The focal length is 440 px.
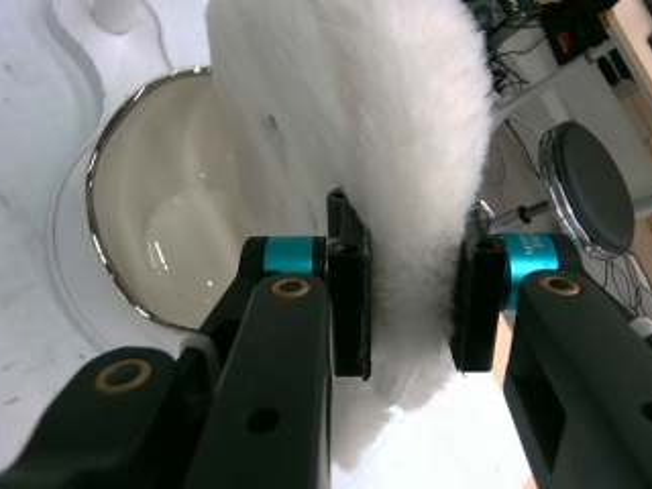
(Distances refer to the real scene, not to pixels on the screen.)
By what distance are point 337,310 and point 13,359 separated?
7.55 inches

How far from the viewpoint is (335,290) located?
0.09 meters

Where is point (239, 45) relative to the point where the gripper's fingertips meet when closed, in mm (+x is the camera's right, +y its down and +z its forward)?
(-43, -63, 17)

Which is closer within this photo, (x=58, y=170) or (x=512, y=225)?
(x=58, y=170)

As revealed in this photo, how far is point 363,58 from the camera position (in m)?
0.10

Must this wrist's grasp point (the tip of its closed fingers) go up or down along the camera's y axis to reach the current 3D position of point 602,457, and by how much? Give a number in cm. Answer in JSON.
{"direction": "down", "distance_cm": 1.8}

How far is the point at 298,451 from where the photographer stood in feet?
0.15

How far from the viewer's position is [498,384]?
14.93 inches

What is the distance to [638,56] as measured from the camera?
3.329 feet

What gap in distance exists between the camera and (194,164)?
244mm

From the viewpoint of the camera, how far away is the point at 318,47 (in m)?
0.10

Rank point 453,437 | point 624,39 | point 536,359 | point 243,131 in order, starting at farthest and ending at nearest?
point 624,39
point 453,437
point 243,131
point 536,359

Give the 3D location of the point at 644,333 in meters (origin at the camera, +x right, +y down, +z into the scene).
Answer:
(0.053, 0.015, 0.070)

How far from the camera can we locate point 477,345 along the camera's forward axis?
92mm

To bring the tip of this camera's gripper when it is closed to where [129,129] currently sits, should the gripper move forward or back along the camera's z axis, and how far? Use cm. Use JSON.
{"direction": "forward", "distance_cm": 8.2}

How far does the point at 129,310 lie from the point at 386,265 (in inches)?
6.92

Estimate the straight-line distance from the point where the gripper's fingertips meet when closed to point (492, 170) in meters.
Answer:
1.71

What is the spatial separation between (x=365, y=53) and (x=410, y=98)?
1.4 centimetres

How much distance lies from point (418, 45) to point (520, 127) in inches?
81.04

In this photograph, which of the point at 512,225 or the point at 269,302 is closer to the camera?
the point at 269,302

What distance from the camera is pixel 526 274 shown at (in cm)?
8.2

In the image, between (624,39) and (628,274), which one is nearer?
(624,39)

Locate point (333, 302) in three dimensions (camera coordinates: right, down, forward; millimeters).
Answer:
(2, 12, 88)

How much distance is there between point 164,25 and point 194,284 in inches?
6.77

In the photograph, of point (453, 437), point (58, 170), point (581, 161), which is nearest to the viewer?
point (58, 170)

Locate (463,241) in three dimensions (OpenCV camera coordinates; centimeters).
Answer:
(2.9, -0.1, 9.2)

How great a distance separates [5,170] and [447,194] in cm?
23.2
